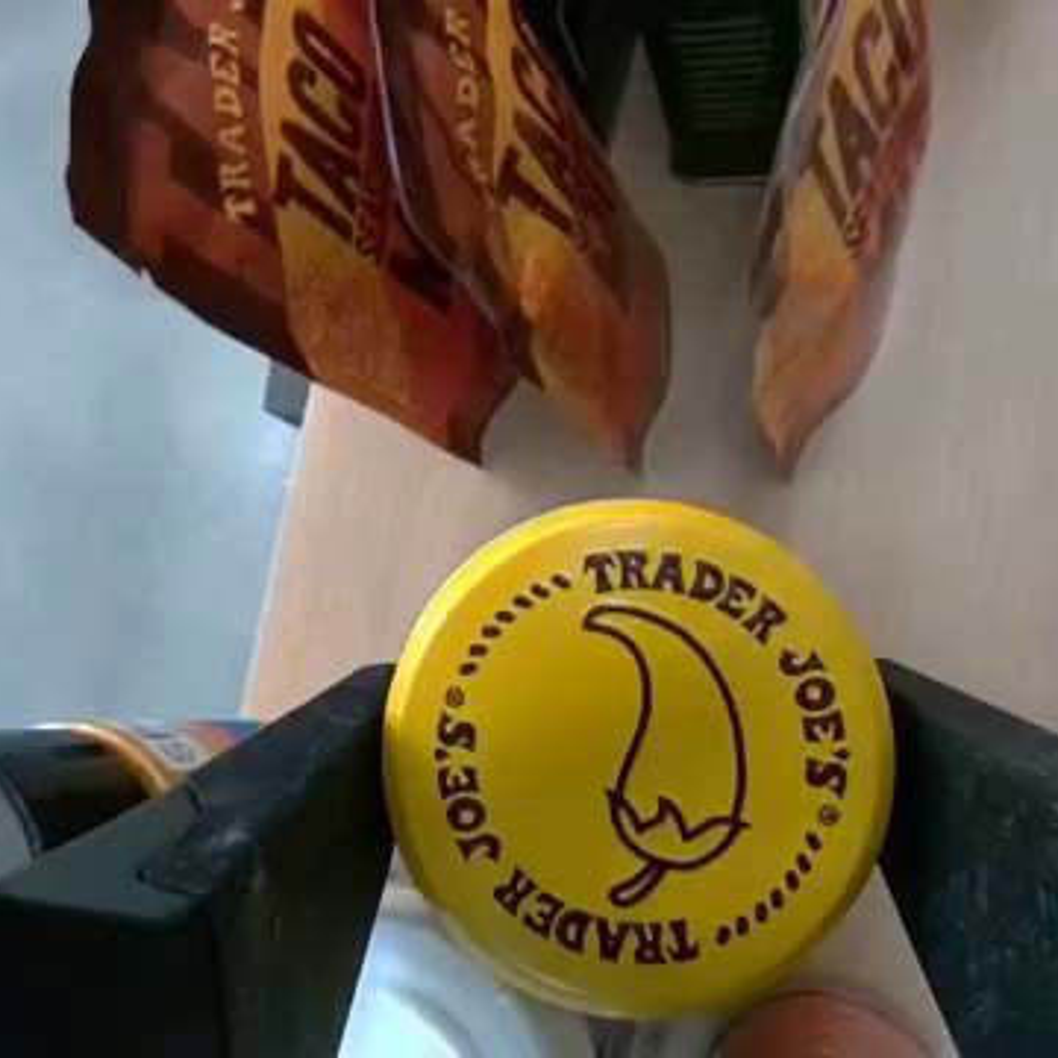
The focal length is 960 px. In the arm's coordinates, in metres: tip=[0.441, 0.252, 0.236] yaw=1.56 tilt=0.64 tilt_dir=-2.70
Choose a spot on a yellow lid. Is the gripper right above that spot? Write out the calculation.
Yellow lid: pixel (642, 736)
Spot straight below the gripper: (634, 702)
Offset right in the picture ~ 0.007 m
Offset up in the picture ~ -0.004 m
Picture right, in the arm's axes = (cos(yaw), sin(yaw)) = (cos(1.56), sin(1.56)) = (0.011, 1.000)
Picture up, in the arm's axes = (-sin(yaw), cos(yaw)) = (-1.000, 0.011)
Move = offset right * picture right + offset up * picture up = 0.007 * (0.011, 1.000) + (-0.004) * (-1.000, 0.011) = (0.004, 0.007) m
Target = tip + move = (0.441, 0.252) + (0.004, 0.007) = (0.445, 0.259) m
Distance to move = sqrt(0.004**2 + 0.007**2) = 0.008 m
Lined up (within 0.02 m)? 0.008 < 0.02, so yes
